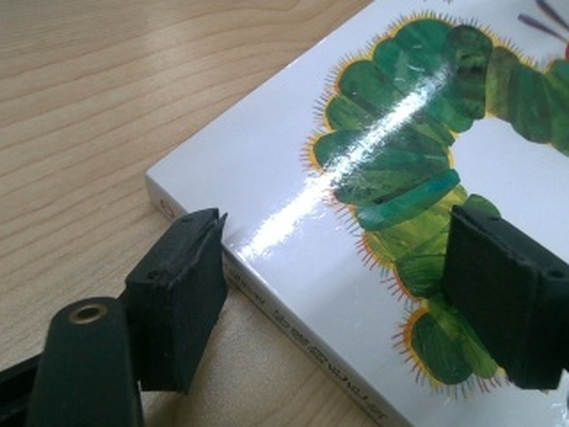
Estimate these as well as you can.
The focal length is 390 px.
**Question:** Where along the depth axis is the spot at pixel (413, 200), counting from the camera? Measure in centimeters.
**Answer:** Approx. 10.6 cm

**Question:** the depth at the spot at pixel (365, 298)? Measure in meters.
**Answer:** Approx. 0.091 m

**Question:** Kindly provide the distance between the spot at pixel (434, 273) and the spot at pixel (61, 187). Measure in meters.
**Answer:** Approx. 0.113 m

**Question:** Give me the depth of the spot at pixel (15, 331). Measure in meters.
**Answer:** Approx. 0.099 m

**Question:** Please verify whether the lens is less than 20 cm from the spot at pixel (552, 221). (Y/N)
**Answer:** Y

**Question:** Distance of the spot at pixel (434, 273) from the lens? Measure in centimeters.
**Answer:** Approx. 9.5 cm

